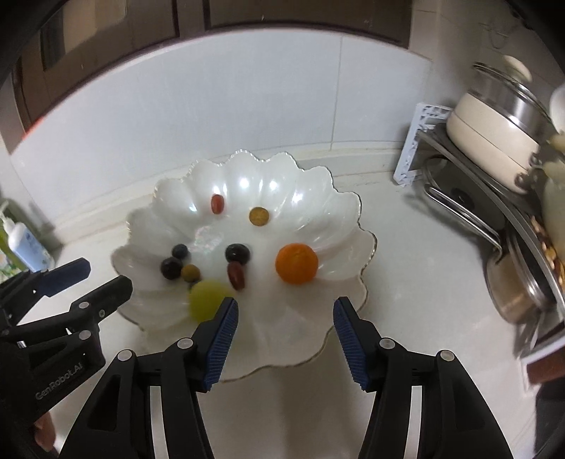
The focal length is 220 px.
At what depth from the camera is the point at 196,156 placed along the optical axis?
0.944ft

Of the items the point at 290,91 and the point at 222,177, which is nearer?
the point at 290,91

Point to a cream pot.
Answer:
(494,141)

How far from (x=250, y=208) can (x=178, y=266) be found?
129mm

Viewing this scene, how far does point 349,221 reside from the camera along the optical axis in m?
0.23

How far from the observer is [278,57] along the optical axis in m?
0.20

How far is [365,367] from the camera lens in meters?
0.07

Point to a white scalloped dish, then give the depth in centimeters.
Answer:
(318,198), 26.9 centimeters

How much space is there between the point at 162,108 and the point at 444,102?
1.635 feet

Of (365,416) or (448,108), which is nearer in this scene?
(365,416)

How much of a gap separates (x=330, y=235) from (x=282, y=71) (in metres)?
0.22

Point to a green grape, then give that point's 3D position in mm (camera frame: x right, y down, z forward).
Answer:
(206, 298), at (-71, 49, 182)

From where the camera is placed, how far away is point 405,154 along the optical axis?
296 mm

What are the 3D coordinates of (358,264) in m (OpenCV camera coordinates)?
(0.069, 0.020, 0.199)

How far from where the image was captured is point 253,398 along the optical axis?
17.2 centimetres

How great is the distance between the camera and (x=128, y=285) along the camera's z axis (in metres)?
0.12

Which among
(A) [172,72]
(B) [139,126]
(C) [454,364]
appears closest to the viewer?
(C) [454,364]

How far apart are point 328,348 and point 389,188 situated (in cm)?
29.8

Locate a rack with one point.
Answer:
(491,189)

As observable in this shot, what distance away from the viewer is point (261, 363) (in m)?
0.15

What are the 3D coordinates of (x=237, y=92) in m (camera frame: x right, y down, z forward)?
(-0.064, -0.196, 0.230)
